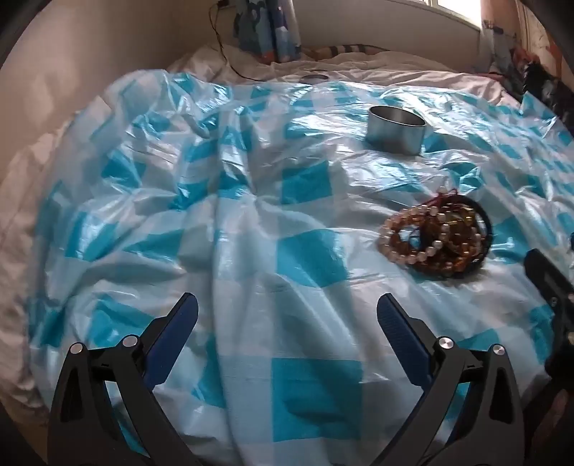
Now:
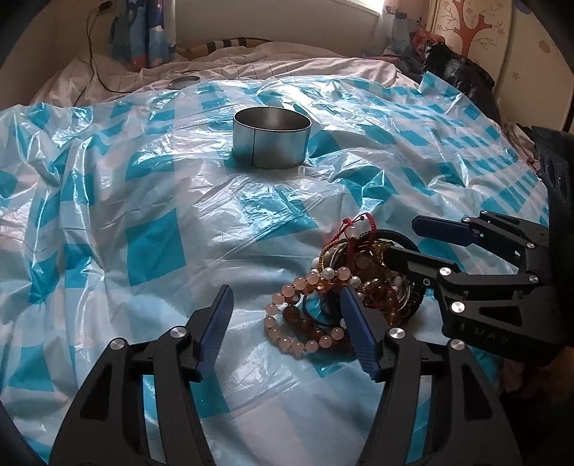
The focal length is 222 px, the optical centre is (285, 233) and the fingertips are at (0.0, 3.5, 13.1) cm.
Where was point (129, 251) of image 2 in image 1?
[284, 183]
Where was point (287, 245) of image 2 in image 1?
[405, 197]
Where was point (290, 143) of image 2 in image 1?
[411, 136]
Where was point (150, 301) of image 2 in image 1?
[299, 215]
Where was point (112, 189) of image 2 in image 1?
[271, 142]
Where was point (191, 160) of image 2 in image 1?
[336, 135]
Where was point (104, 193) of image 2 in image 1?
[263, 144]
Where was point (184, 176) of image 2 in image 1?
[332, 143]
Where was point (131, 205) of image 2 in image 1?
[289, 155]
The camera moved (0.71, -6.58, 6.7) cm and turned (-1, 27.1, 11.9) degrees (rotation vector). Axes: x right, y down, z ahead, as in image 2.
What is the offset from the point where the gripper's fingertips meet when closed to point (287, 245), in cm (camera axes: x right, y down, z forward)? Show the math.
Match in image 1: (405, 197)
Lens distortion: too large to triangulate
Depth ≈ 17.5 cm
Right of the camera = (x − centre x) × depth ÷ focal length = (287 − 285) × 17.5 ÷ 222 = 0.2 cm
Down from the camera = (y − centre y) × depth ÷ focal length = (245 − 233) × 17.5 ÷ 222 = 0.9 cm
From the fingertips = (right, down, depth) − fingertips = (0.2, 0.9, 17.5) − (0.0, 3.5, 13.1) = (0.2, -2.6, 4.4) cm
Between the fingers? no
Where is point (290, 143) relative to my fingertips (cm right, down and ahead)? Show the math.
Match in image 1: (411, 136)
Lens distortion: too large to triangulate
Depth ≈ 23.8 cm
Right of the camera ≈ 0.6 cm
Down from the camera ≈ -10.3 cm
From the fingertips = (right, down, depth) − fingertips = (0.6, -10.3, 23.8) − (0.0, 3.5, 13.1) = (0.6, -13.8, 10.7) cm
Between the fingers? no
